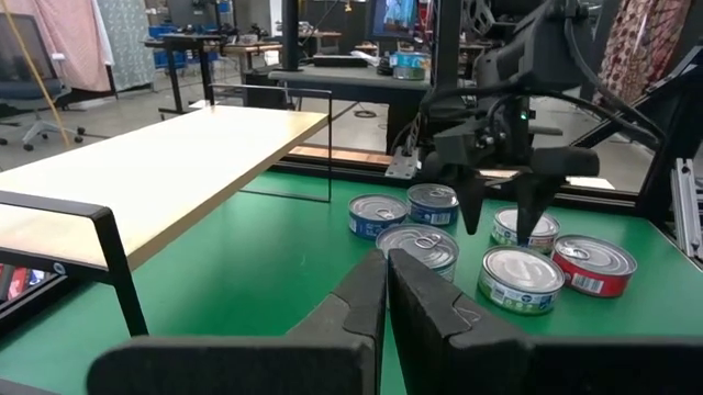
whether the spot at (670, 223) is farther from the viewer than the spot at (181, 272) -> yep
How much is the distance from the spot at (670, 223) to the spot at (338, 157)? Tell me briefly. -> Straight-line distance, the spot at (670, 223) to the spot at (338, 157): 23.1in.
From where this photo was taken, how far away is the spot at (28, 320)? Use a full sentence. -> The depth of the spot at (28, 320) is 13.6in.
